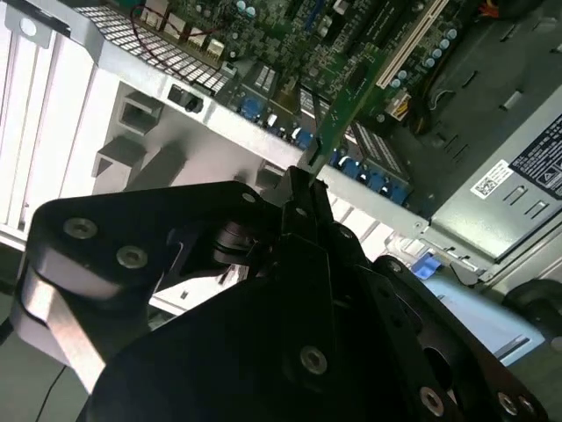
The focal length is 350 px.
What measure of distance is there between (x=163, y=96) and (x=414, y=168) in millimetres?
197

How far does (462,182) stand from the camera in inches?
8.74

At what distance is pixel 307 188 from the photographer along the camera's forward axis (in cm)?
14.9

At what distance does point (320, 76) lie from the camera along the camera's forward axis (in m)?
0.33

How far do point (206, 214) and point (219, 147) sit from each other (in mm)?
299

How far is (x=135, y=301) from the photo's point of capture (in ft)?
0.24

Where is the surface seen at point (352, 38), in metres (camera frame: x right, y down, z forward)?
(0.065, -0.152, 0.310)

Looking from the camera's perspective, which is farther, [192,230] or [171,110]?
[171,110]

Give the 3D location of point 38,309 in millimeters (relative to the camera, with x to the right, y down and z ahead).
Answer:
(-53, 22, 76)

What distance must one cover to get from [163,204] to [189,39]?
25.6cm

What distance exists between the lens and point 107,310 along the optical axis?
7.2cm

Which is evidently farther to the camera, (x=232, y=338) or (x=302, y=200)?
(x=302, y=200)

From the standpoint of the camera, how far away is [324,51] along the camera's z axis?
1.041ft

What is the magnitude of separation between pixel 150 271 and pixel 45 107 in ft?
1.31

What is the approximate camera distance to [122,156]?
367mm

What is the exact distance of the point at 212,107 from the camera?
0.650ft

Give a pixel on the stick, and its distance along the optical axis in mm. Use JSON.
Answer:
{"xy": [351, 98], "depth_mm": 163}

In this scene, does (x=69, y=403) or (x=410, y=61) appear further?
(x=69, y=403)
